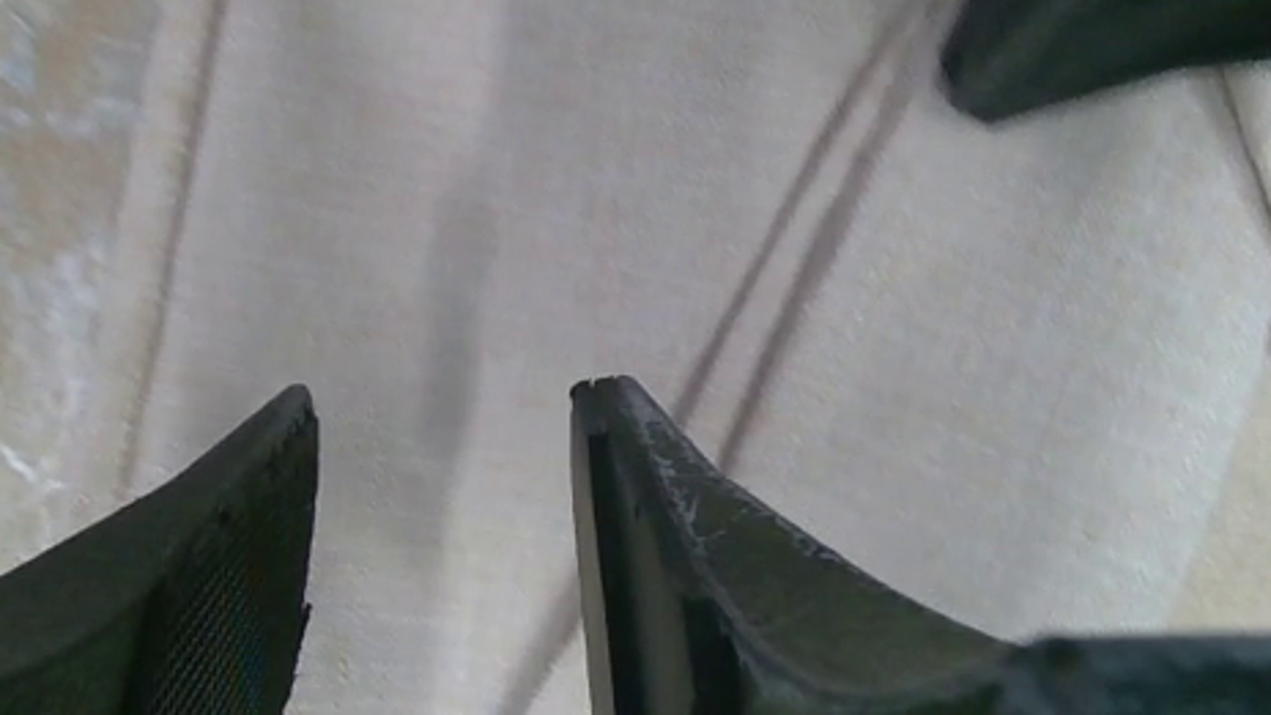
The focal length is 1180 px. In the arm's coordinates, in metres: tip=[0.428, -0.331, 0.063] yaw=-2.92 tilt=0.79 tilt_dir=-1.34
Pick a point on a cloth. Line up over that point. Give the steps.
Cloth: pixel (560, 146)
Where the gripper would land: (479, 347)
Gap right in the image ≈ 0.013 m
Gap up in the image ≈ 0.033 m
Image right, in the arm's axes = (cos(yaw), sin(yaw)) = (cos(-2.92), sin(-2.92)) = (-0.976, -0.220)
Image up, in the arm's axes = (-sin(yaw), cos(yaw)) = (0.220, -0.976)
Move = gap right · image right + gap up · image up = 0.013 · (-0.976, -0.220) + 0.033 · (0.220, -0.976) = (-0.005, -0.035) m
Target = tip + move = (0.428, -0.331) + (-0.005, -0.035) = (0.423, -0.366) m
Distance to move = √((-0.005)² + (-0.035)²) = 0.035 m
Already lined up (within 0.02 m)? 0.035 ≥ 0.02, so no
